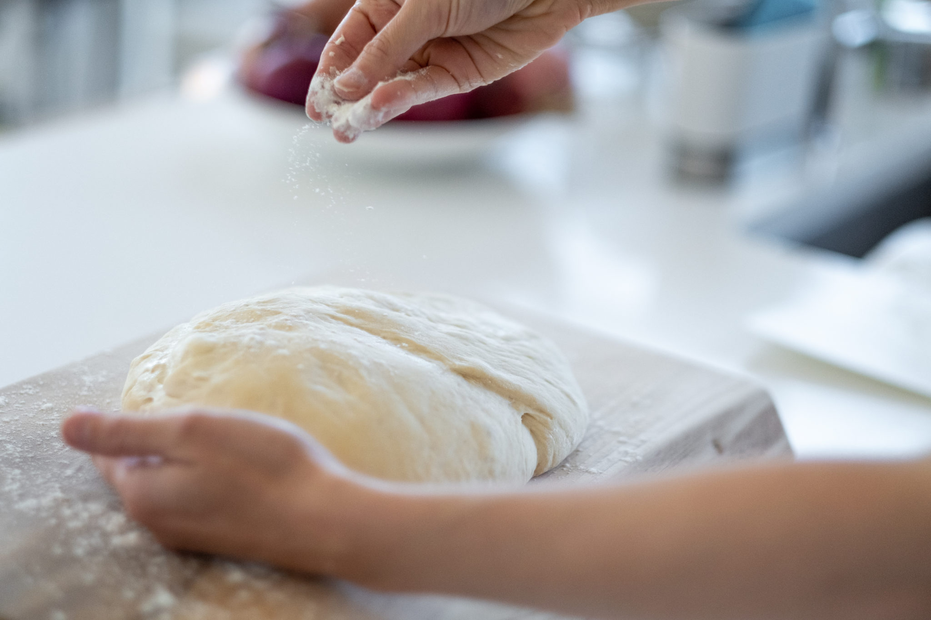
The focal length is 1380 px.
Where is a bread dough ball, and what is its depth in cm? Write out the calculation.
Position in the image: (379, 379)
Opposite edges: (137, 357), (588, 416)
Apparent size = sqrt((588 - 137)^2 + (416 - 357)^2) = 455 px
Physical size: about 24.0 cm
Depth = focal length * physical size / apparent size = 1380 * 24.0 / 455 = 72.8 cm
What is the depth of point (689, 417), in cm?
82.8
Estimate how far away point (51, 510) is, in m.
0.70
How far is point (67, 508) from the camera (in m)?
0.70
